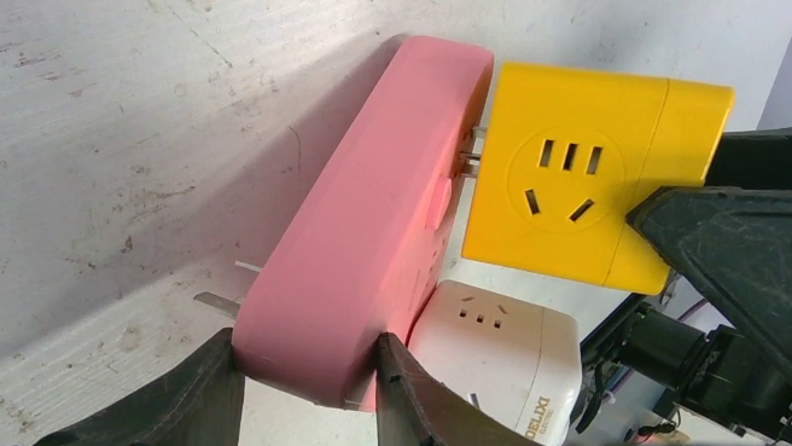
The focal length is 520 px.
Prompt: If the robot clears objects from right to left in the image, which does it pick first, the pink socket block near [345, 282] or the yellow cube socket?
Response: The yellow cube socket

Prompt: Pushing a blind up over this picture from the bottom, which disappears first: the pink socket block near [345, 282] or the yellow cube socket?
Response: The pink socket block

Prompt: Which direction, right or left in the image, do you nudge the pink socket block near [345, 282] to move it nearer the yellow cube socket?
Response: Right

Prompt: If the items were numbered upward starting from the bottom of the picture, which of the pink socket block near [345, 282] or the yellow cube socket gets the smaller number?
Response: The pink socket block

